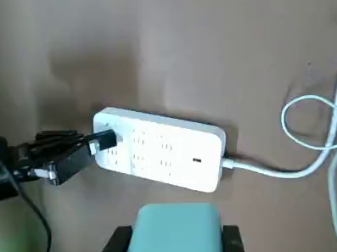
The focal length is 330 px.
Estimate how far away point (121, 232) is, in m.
0.142
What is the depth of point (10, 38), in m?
0.475
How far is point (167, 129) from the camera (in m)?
0.425
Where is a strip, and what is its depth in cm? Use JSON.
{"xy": [161, 148], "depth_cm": 43.8}
